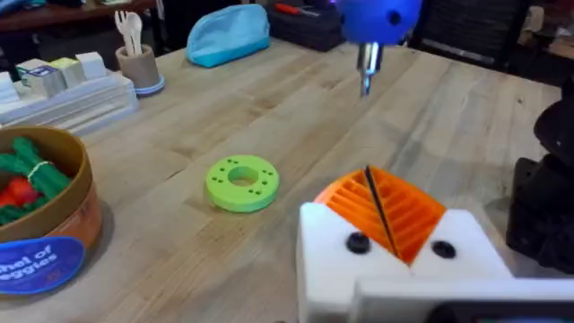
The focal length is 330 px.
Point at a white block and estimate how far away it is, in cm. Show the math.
Pixel: (91, 59)
Endpoints: (87, 53), (98, 77)
Span in pixels = sqrt((98 - 87)^2 + (77 - 53)^2) = 26 px
Real span: about 3.8 cm
Depth = focal length * real span / span in pixels = 330 * 3.8 / 26 = 48.2 cm
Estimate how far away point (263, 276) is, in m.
0.32
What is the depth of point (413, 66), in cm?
77.5
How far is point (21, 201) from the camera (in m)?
0.29
